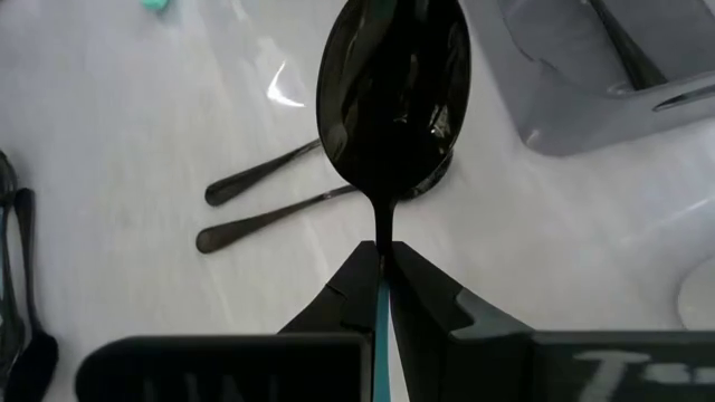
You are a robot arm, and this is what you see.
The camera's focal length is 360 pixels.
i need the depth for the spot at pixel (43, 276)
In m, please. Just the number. 0.261
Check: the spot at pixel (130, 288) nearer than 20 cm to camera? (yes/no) No.
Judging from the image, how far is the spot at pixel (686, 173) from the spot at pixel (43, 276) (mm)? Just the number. 413
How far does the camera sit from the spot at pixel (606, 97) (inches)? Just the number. 5.3
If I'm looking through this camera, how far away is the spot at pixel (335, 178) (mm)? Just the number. 231
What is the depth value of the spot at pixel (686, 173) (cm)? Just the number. 19.0
